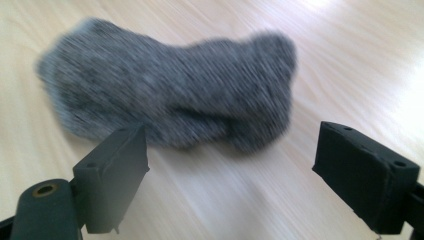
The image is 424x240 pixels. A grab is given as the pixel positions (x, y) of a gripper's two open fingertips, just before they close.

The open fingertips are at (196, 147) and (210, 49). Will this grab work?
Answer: Yes

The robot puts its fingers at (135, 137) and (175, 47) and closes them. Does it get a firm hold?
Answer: Yes

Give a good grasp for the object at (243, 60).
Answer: [[136, 139], [168, 44]]

